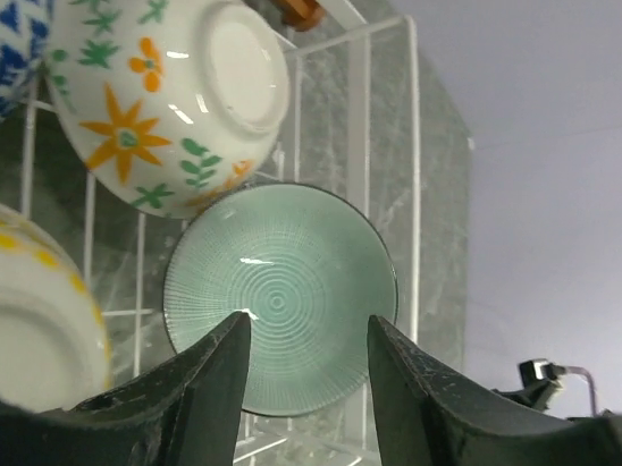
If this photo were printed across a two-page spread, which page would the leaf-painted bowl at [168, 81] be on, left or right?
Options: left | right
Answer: left
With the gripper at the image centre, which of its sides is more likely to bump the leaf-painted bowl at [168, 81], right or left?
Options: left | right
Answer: left
